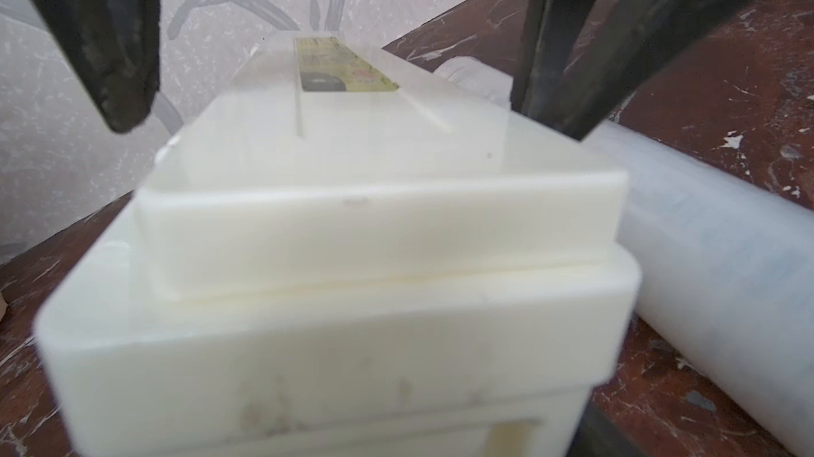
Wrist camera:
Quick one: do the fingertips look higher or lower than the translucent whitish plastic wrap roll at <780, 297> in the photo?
lower
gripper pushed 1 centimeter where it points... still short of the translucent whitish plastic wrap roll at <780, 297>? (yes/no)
yes
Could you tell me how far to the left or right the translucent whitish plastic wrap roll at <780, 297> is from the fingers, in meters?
right: 0.119 meters
